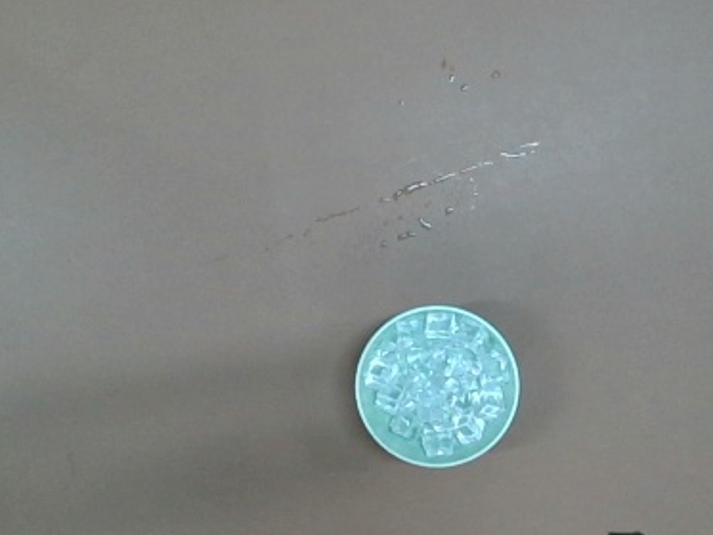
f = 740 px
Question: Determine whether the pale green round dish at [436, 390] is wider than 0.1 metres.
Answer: Yes

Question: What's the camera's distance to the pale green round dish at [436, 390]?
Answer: About 62.7 centimetres

